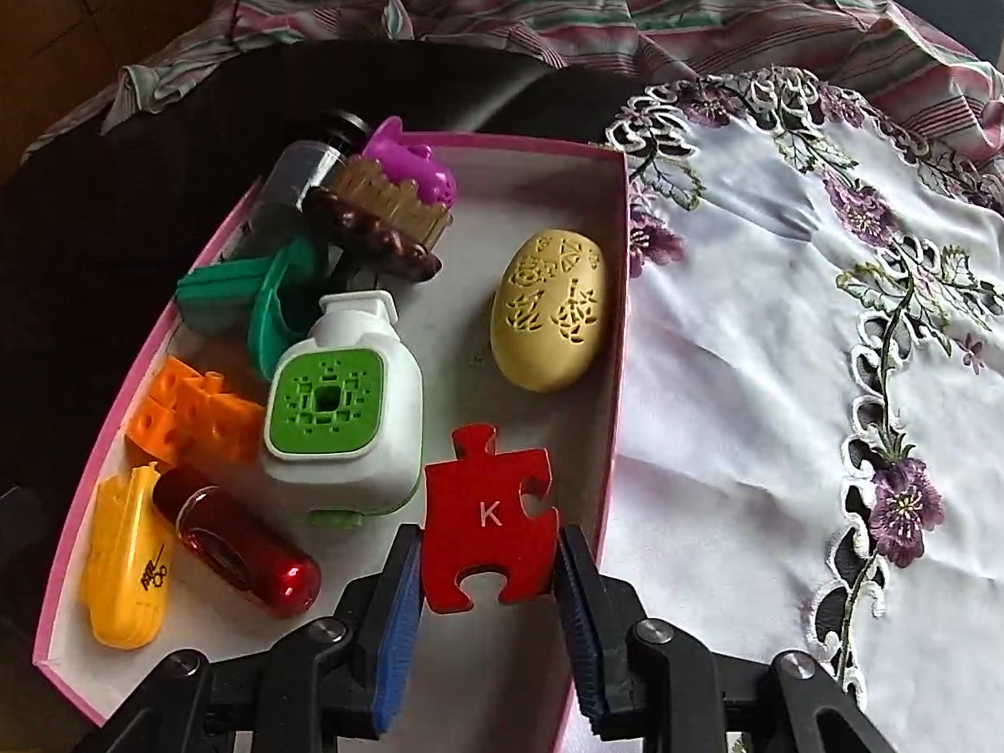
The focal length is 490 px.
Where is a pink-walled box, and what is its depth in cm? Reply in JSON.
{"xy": [614, 297], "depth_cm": 17.9}
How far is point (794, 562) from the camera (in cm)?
15.2
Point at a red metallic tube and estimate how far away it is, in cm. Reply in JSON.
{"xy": [237, 553], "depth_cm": 13.6}
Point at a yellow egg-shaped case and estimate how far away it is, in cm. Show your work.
Pixel: (550, 311)
Opposite edges: (492, 299), (606, 322)
Size in the image = sqrt((606 - 492)^2 + (322 - 299)^2) = 116 px
Real size ≈ 4.3 cm
Distance from the camera = focal length * real size / size in the image = 490 * 4.3 / 116 = 18.2 cm
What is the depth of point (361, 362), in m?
0.144
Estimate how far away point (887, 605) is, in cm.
14.0
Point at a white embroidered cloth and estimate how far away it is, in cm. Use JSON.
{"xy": [855, 369], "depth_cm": 19.1}
